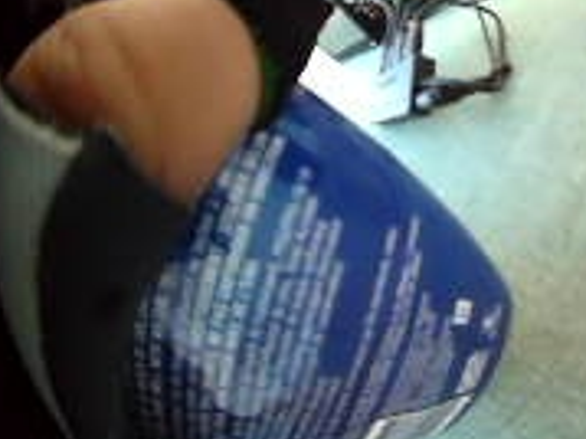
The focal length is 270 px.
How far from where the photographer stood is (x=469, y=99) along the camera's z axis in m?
0.135

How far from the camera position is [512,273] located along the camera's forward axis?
0.306 feet

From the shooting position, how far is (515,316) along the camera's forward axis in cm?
8.7

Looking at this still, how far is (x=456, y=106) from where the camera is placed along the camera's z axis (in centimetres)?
14.4

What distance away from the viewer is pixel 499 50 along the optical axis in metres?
0.120

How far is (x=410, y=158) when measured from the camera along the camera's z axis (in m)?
0.167

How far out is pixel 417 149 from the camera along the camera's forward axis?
0.538ft
